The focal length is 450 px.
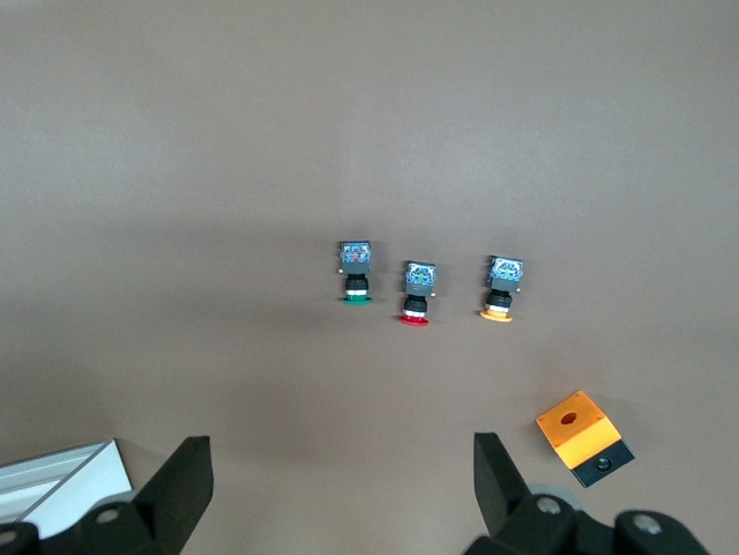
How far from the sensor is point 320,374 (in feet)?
1.962

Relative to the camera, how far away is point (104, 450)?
1.990 ft

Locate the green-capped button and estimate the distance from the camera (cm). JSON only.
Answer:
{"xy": [355, 272], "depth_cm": 54.1}

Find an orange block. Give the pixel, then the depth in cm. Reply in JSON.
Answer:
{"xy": [582, 437], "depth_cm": 51.6}

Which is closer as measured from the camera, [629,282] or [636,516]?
[636,516]

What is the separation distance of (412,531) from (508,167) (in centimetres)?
51.8

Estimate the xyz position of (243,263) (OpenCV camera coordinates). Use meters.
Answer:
(-0.166, -0.021, 0.576)

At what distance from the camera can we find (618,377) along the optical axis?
576 mm

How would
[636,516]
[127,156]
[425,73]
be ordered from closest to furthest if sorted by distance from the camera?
[636,516] < [425,73] < [127,156]

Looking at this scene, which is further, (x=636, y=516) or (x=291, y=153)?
(x=291, y=153)

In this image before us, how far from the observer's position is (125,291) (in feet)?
1.941

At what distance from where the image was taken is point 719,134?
51.5cm

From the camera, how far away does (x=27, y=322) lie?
1.988 feet

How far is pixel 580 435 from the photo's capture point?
20.30 inches

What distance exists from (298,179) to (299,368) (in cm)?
24.6

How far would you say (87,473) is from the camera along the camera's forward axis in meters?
0.566

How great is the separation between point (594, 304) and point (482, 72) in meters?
0.315

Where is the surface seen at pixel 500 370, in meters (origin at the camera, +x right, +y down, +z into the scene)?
(0.168, 0.119, 0.584)

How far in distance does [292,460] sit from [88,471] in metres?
0.260
